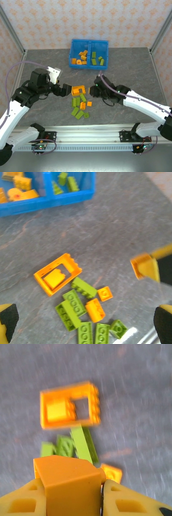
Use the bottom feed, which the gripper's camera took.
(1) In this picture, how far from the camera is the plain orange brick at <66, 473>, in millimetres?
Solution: The camera is separated from the plain orange brick at <66, 473> by 83 millimetres.
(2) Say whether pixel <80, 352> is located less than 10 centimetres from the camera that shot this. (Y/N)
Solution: N.
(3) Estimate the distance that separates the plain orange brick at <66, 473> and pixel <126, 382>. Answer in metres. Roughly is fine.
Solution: The real-world distance between the plain orange brick at <66, 473> and pixel <126, 382> is approximately 0.22 metres.
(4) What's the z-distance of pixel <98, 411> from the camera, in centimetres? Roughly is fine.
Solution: The distance from the camera to pixel <98, 411> is 27 centimetres.
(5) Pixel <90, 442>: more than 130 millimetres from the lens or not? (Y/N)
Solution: Y.
